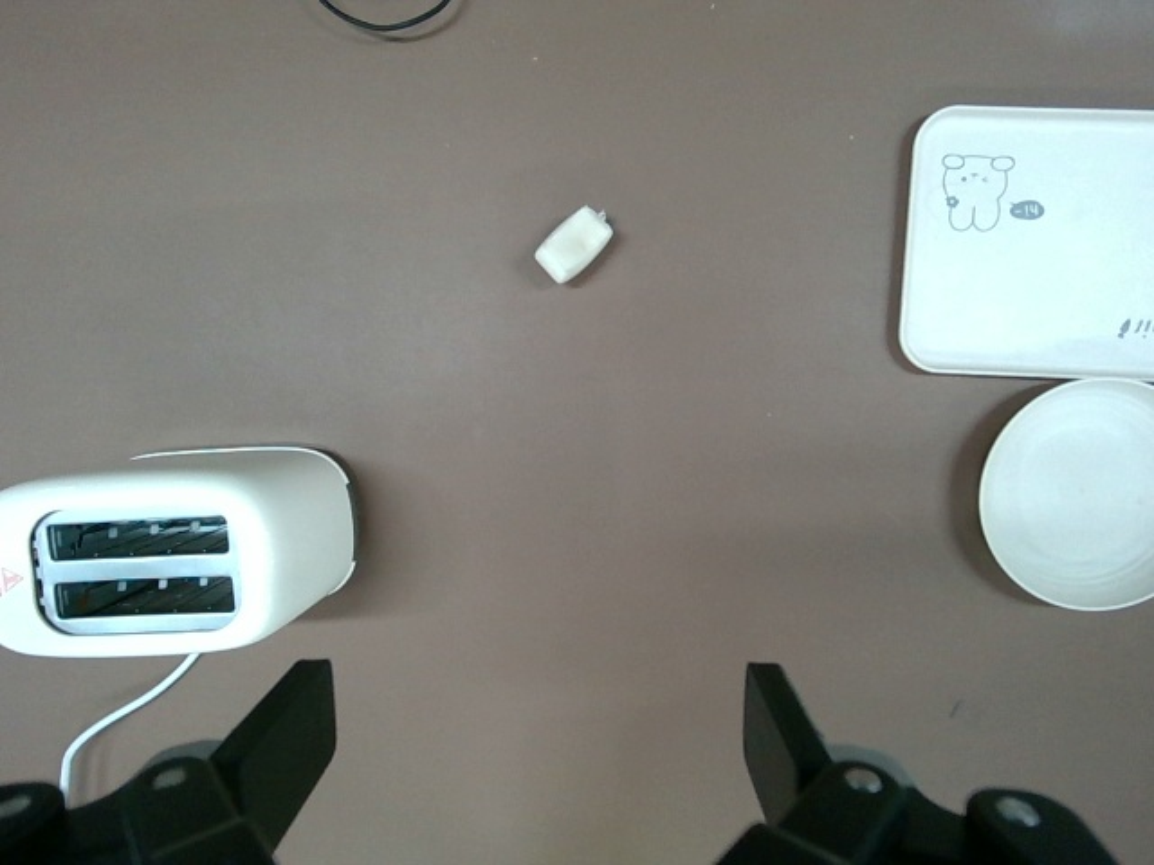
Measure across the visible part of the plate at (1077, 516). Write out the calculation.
True span ≈ 19.3 cm
Edges: (1065, 384), (1065, 608)
Apparent span = 608 - 384 = 224 px
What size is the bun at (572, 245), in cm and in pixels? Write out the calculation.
True span ≈ 6.9 cm
Edges: (546, 272), (605, 213)
Apparent span = √((605 - 546)² + (272 - 213)²) = 83 px
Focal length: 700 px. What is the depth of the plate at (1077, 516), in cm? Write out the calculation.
Distance from the camera = focal length · true span / apparent span = 700 · 19.3 / 224 = 60.3 cm
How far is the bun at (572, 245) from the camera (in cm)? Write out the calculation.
Distance from the camera = focal length · true span / apparent span = 700 · 6.9 / 83 = 58.2 cm
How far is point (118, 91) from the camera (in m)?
0.609
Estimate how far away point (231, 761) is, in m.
0.115
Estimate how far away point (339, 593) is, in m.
0.637
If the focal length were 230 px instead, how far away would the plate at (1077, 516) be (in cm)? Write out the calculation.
Distance from the camera = focal length · true span / apparent span = 230 · 19.3 / 224 = 19.8 cm
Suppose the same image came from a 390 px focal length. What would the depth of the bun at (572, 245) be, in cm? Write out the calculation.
Distance from the camera = focal length · true span / apparent span = 390 · 6.9 / 83 = 32.4 cm
